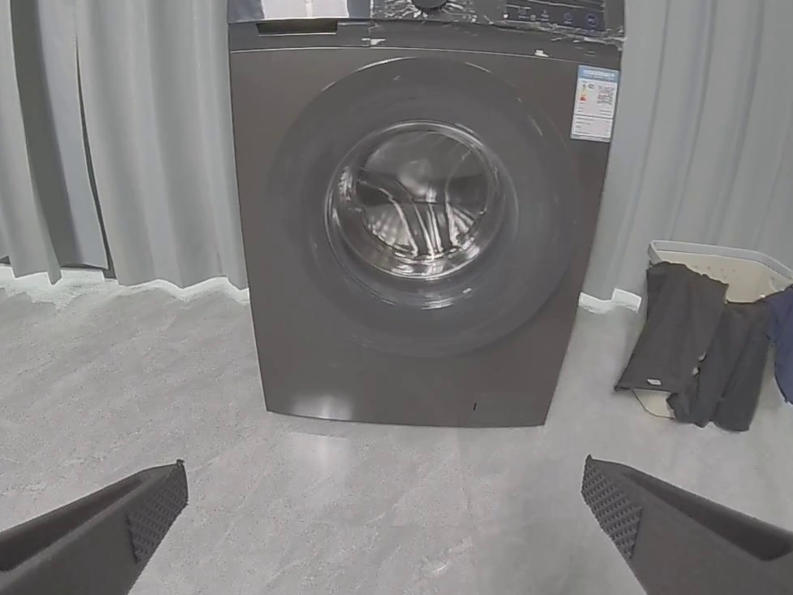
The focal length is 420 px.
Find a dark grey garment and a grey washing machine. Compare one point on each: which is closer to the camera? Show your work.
Dark grey garment: pixel (682, 297), depth ≈ 71.7 cm
Grey washing machine: pixel (427, 115), depth ≈ 60.2 cm
Depths: 60.2 < 71.7
Answer: grey washing machine
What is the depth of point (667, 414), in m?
0.818
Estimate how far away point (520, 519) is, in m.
0.641
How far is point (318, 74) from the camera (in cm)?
58.4
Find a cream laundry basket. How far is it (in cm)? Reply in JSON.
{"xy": [752, 276], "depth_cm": 87.4}
